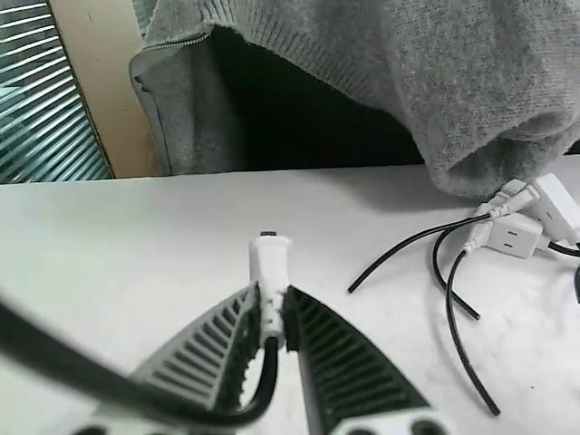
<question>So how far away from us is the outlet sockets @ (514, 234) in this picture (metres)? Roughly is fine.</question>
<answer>0.30 m</answer>
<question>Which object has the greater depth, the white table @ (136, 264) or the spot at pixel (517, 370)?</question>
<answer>the white table @ (136, 264)</answer>
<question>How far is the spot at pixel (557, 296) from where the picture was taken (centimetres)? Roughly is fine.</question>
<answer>26 cm</answer>
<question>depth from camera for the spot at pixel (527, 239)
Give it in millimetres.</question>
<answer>295 mm</answer>
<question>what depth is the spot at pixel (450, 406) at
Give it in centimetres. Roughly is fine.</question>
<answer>21 cm</answer>
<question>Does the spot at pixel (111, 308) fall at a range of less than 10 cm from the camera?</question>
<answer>no</answer>
